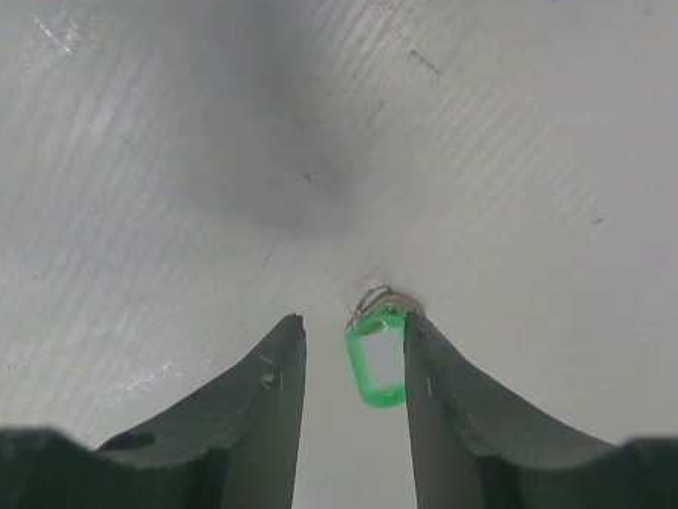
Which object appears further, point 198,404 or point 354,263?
point 354,263

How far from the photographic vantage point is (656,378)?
0.835ft

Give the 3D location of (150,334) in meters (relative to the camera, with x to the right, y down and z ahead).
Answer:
(-0.059, 0.025, 0.187)

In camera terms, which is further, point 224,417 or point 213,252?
point 213,252

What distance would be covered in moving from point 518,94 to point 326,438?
0.489 feet

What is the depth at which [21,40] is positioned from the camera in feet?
0.434

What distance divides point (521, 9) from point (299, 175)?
7.3 cm

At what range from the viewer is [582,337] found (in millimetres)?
229

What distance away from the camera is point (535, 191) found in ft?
0.602

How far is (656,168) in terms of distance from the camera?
0.188 metres

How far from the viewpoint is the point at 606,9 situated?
15.4cm

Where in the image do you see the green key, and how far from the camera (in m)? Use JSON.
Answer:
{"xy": [376, 363], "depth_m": 0.214}

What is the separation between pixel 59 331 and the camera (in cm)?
18.0

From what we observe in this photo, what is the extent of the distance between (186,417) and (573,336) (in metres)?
0.184

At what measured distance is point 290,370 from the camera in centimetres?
11.1

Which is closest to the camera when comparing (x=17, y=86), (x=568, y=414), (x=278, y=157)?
(x=17, y=86)

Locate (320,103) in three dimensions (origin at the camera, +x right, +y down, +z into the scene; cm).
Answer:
(-0.5, -3.9, 15.4)
